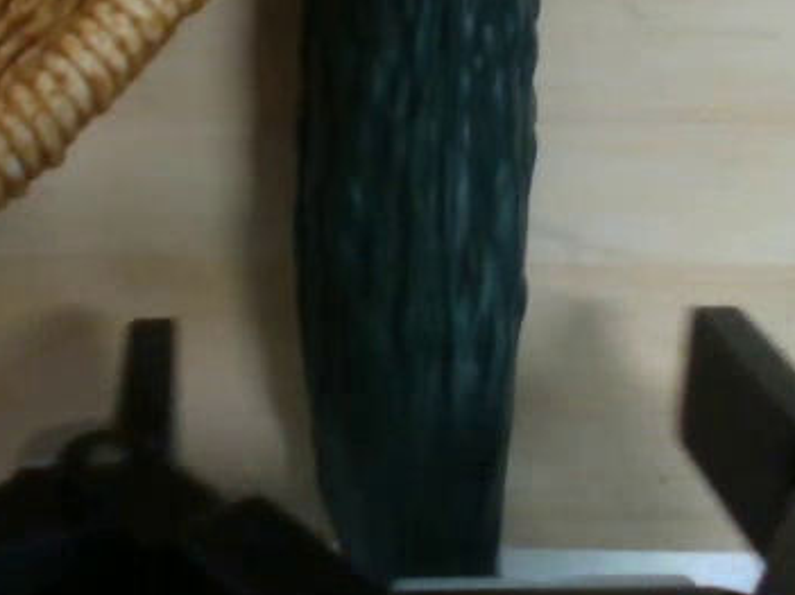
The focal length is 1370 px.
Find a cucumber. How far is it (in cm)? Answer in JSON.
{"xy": [422, 123], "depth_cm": 19.5}
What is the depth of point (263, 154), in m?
0.222
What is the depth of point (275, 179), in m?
0.222
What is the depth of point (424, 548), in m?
0.191
